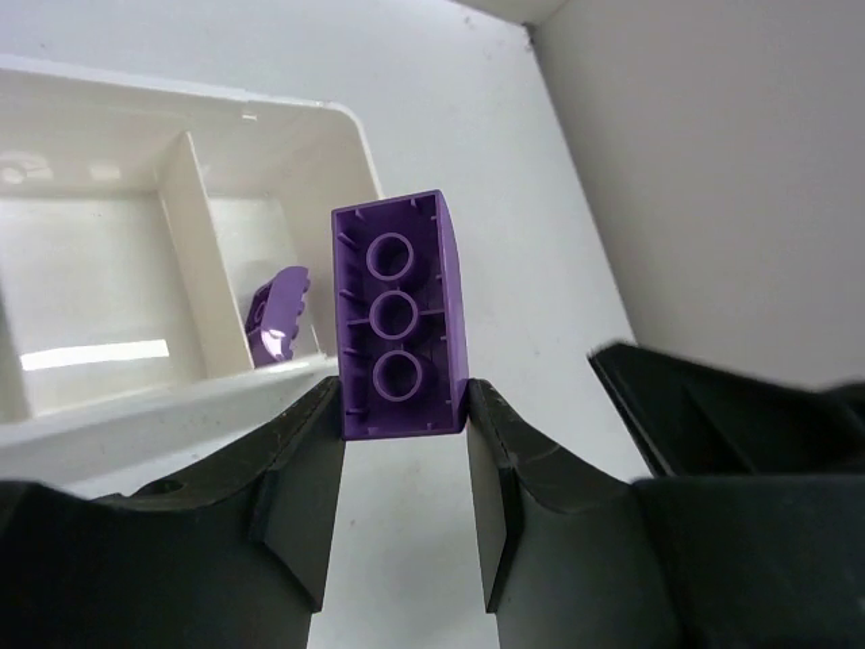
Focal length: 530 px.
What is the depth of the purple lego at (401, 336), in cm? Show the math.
True size: about 6.3 cm
Endpoints: (392, 199), (408, 435)
Size in the image = sqrt((408 - 392)^2 + (435 - 199)^2) = 237 px
Depth = focal length * true size / size in the image = 530 * 6.3 / 237 = 14.1 cm
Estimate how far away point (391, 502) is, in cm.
35.4
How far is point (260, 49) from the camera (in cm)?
38.8
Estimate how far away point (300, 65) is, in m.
0.41
